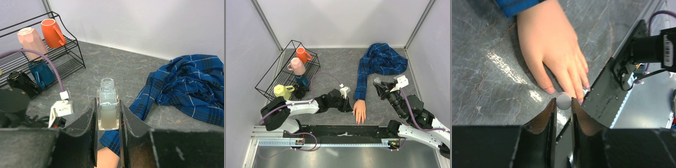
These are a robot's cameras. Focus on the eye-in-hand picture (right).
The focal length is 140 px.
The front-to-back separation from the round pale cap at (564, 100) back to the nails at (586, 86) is 113 mm.
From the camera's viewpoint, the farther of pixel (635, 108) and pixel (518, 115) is pixel (635, 108).
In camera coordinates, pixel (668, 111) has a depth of 618 mm.
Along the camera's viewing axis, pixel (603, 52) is 289 mm out.
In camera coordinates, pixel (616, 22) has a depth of 309 mm.
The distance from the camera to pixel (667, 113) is 616 mm.
